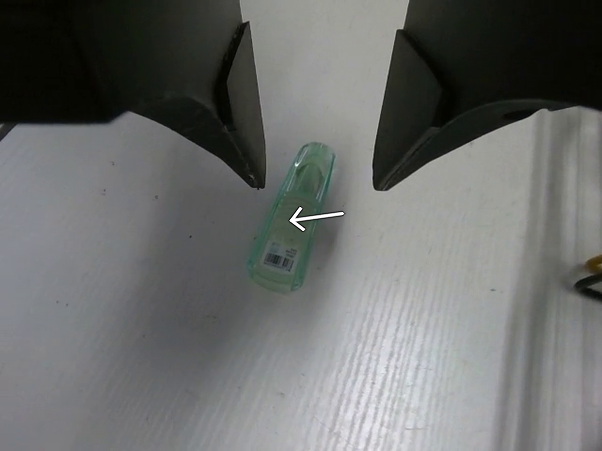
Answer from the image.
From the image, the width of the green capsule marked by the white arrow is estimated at 2.5 cm.
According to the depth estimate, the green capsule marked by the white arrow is 18.2 cm from the camera.
